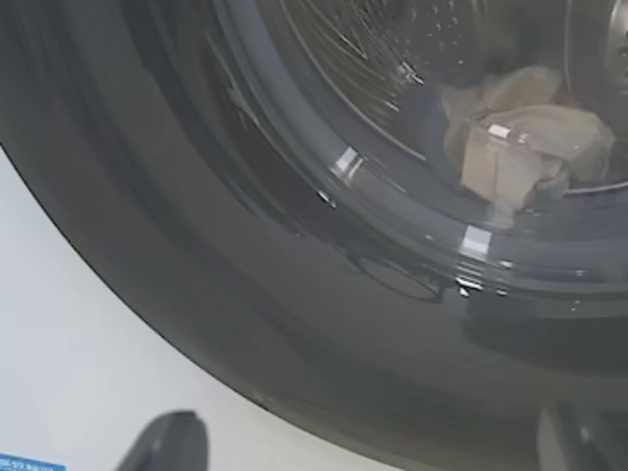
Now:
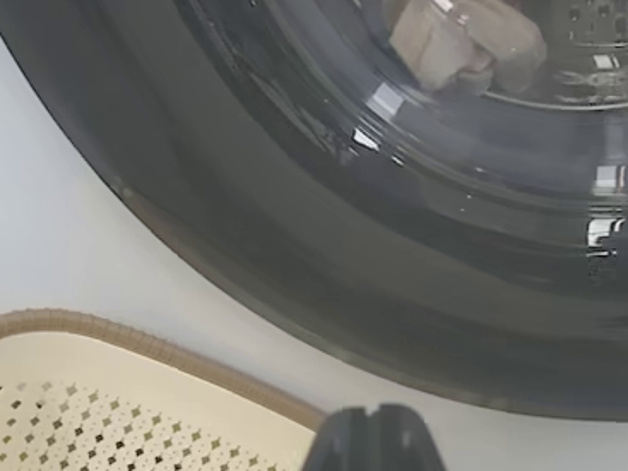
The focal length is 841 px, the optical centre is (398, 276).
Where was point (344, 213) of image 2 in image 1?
[470, 357]
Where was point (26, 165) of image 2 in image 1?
[179, 399]
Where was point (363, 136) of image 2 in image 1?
[464, 280]
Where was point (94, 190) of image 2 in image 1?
[244, 403]
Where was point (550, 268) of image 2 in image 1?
out of view
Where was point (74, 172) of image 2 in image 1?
[221, 392]
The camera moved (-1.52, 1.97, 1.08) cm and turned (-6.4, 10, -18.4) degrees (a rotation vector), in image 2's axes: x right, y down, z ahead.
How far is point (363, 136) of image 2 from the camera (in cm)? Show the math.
In image 1: (464, 280)
Lens distortion: small
Corrected for the turn = (464, 280) rotated by (6.4, -10, 18.4) degrees = (330, 184)
Disparity in y = 184 - 136 = 48 px
Pixels from centre = 184 - 276 = -92 px
Depth = (focal length * move down - pixels from centre * move ahead) / disparity = (841 * 1.97 - (-92) * 1.08) / 48 = (1656.77 - (-99.36)) / 48 = 1756.13 / 48 = 36.6 cm
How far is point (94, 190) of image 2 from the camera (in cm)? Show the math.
In image 1: (244, 403)
Lens distortion: small
Corrected for the turn = (244, 403) rotated by (6.4, -10, 18.4) degrees = (71, 232)
Disparity in y = 232 - 190 = 42 px
Pixels from centre = 232 - 276 = -44 px
Depth = (focal length * move down - pixels from centre * move ahead) / disparity = (841 * 1.97 - (-44) * 1.08) / 42 = (1656.77 - (-47.52)) / 42 = 1704.29 / 42 = 40.6 cm
